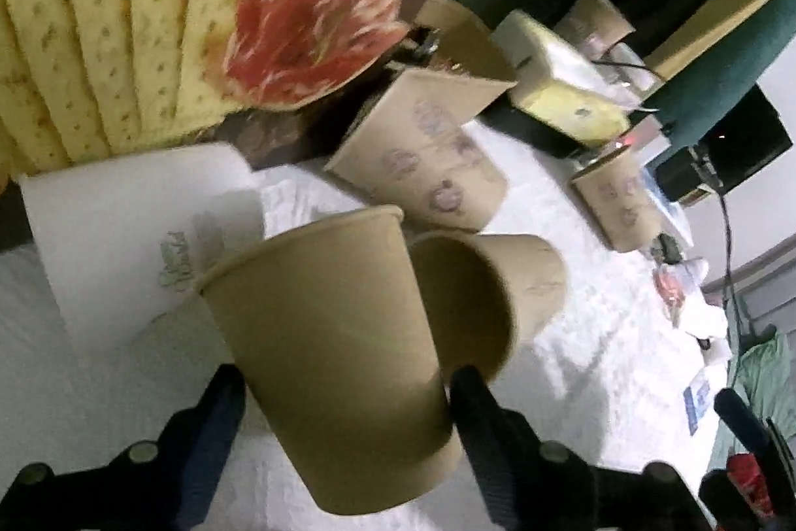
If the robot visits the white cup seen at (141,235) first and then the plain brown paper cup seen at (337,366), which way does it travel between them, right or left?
right
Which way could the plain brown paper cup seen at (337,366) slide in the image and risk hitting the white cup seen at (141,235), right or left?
left
